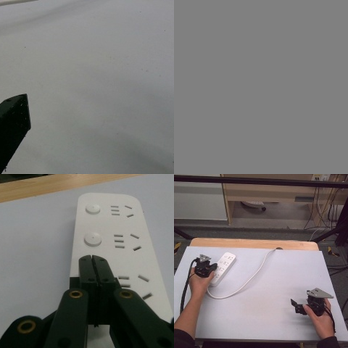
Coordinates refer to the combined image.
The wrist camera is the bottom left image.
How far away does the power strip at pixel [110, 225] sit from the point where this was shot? 14.7 cm
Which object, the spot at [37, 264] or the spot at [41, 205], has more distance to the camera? the spot at [41, 205]
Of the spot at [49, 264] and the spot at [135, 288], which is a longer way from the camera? the spot at [49, 264]
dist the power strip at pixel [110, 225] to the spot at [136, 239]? 2.7 cm
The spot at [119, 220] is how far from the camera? 15.2 cm
